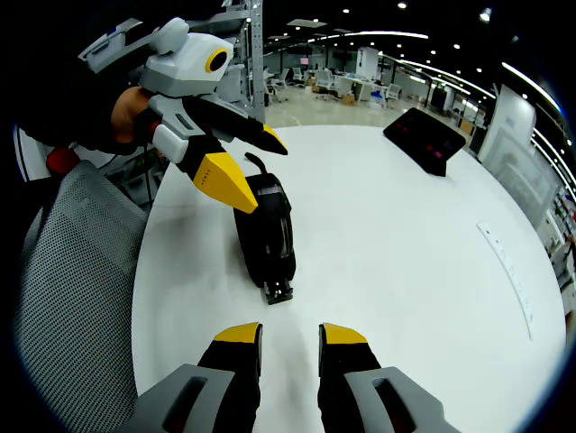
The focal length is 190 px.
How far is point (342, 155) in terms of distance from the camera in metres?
0.372

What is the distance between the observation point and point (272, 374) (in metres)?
0.120

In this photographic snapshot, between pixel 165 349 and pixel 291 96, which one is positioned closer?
pixel 165 349

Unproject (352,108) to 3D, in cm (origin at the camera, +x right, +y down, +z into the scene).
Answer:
(123.1, -212.7, 315.9)

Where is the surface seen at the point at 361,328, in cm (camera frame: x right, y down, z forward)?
(6.9, 10.4, 14.7)

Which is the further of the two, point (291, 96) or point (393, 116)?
point (291, 96)

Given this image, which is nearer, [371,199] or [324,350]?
[324,350]

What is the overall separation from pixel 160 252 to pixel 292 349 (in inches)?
7.87

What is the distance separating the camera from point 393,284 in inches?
6.99

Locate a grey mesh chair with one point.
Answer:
(63, 271)

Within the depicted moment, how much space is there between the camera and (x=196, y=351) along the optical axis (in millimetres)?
129

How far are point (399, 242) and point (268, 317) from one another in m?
0.186

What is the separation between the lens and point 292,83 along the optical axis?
155.23 inches

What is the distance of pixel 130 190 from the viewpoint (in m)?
0.968

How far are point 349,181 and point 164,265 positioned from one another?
0.302m

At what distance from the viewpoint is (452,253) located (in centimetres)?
20.1

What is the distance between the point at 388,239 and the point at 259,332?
200 mm

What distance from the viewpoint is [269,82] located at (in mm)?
3336
